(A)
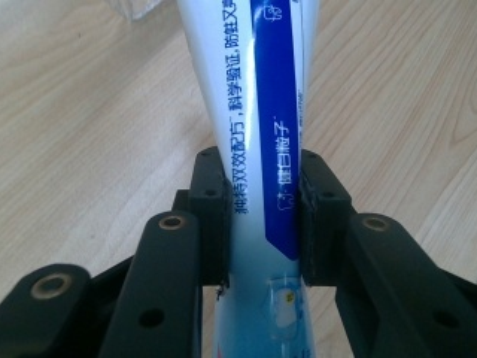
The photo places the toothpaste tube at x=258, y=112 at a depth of 8.7 cm.
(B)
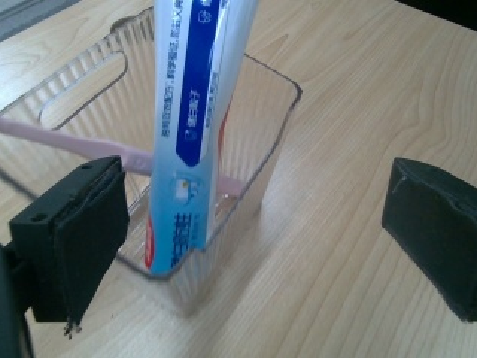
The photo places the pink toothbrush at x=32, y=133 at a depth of 12.7 cm.
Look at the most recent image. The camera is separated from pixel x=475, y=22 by 43.1 cm.
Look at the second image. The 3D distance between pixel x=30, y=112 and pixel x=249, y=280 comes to 15.2 cm.
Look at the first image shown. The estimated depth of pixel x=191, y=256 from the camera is 6.5 cm.
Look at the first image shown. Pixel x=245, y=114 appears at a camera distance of 8.8 cm.
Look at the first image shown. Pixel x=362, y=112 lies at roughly 20.2 cm from the camera.
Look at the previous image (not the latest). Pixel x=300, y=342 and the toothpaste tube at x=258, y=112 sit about 6.3 cm from each other.
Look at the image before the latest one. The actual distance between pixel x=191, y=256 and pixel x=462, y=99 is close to 22.6 cm.
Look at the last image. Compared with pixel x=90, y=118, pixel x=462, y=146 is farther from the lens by 10.7 cm.
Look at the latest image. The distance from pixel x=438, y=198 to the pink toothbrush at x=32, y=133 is 14.2 cm.
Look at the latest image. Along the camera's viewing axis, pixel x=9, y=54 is 30.6 cm out.
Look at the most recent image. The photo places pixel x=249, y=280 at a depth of 20.7 cm.
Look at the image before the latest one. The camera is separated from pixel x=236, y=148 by 8.9 cm.
